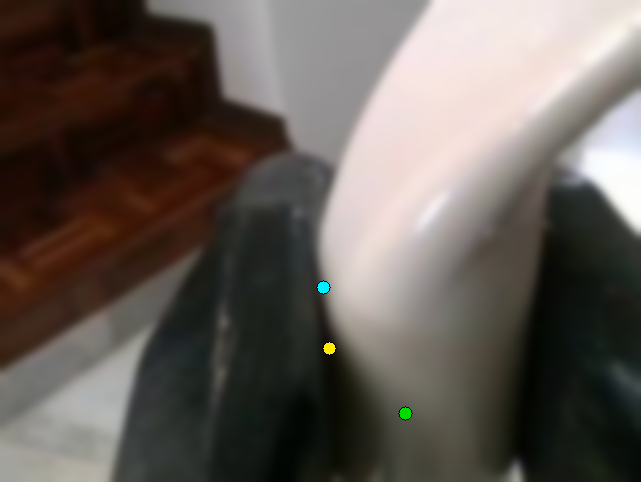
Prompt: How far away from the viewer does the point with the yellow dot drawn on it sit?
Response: 6.5 cm

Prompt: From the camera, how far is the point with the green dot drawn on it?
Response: 6.6 cm

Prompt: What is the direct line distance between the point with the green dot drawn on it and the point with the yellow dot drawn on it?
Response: 0.9 cm

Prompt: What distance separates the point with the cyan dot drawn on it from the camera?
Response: 6.5 cm

